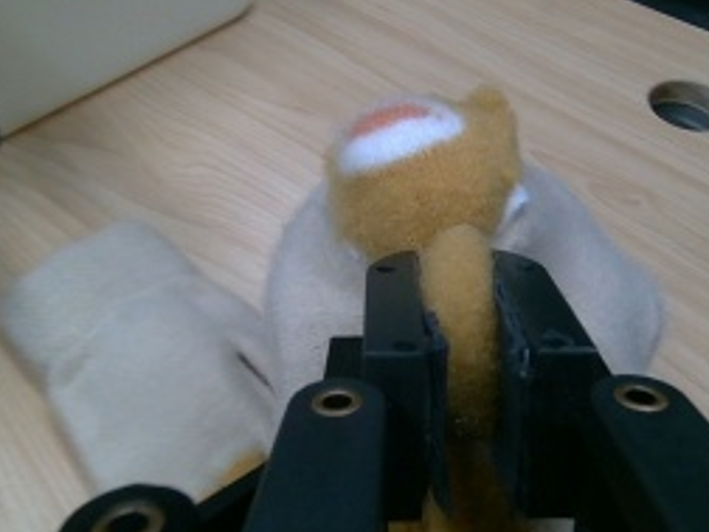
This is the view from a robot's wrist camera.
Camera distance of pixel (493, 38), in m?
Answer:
Approx. 0.409 m
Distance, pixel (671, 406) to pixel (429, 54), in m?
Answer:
Approx. 0.370 m
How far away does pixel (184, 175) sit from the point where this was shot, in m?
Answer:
Approx. 0.340 m
